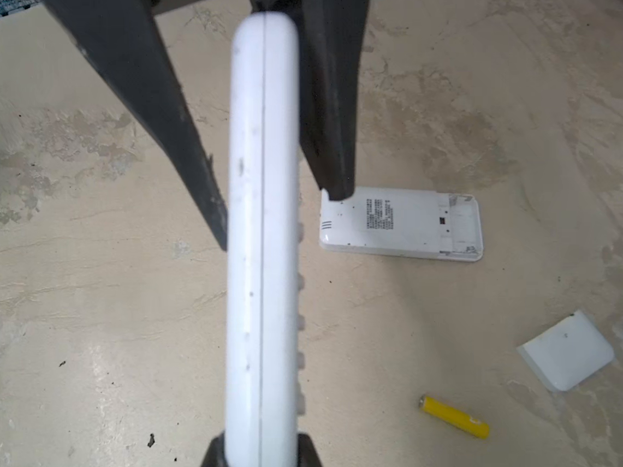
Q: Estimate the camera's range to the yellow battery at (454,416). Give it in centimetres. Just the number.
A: 26.0
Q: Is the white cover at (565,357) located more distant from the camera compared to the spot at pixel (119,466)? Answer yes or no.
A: Yes
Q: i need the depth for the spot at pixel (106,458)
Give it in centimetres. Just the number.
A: 23.4
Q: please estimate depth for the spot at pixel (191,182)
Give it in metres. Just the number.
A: 0.090
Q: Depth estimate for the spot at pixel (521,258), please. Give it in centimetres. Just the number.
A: 32.5
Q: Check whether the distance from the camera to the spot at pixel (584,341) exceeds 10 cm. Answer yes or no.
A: Yes
